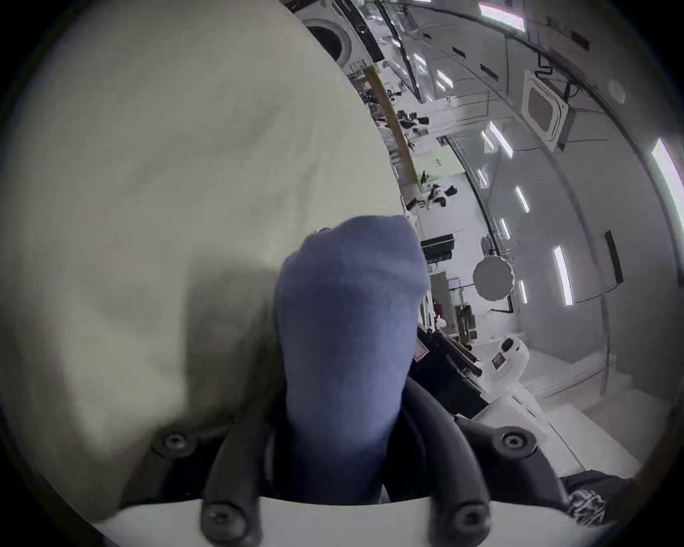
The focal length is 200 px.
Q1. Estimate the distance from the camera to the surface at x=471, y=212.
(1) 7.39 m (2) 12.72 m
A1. (1) 7.39 m

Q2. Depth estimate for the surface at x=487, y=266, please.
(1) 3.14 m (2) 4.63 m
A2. (1) 3.14 m

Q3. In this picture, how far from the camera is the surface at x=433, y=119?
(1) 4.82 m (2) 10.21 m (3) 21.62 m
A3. (1) 4.82 m

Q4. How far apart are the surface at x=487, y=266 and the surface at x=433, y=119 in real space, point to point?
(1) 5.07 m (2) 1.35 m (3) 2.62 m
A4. (1) 5.07 m

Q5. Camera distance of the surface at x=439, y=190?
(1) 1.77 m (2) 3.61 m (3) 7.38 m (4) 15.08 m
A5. (2) 3.61 m

